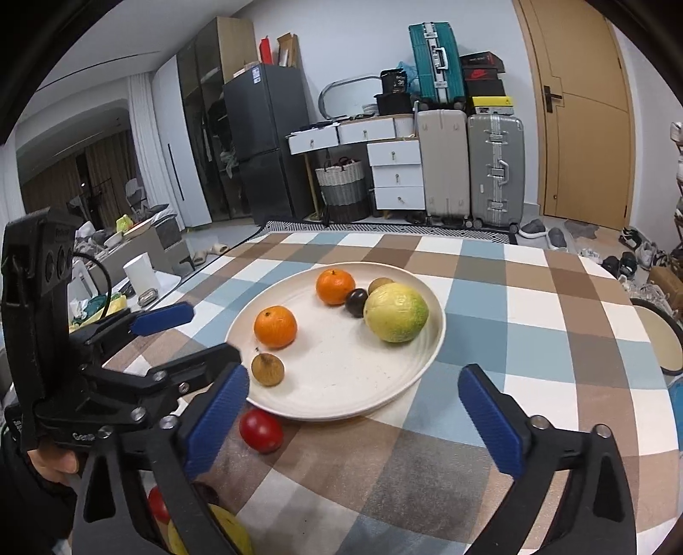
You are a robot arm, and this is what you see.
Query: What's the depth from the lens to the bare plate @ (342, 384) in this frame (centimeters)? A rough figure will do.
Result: Depth: 22 cm.
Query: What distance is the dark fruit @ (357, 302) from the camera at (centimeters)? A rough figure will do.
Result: It's 28 cm away.
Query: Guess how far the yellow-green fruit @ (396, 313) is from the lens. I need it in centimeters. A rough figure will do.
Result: Close to 22 cm.
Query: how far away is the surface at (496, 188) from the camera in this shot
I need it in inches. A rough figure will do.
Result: Somewhere near 58 in.
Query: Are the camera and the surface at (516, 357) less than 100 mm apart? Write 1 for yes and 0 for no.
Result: 0
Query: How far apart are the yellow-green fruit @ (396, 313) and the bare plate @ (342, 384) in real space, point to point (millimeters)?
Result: I get 77 mm.
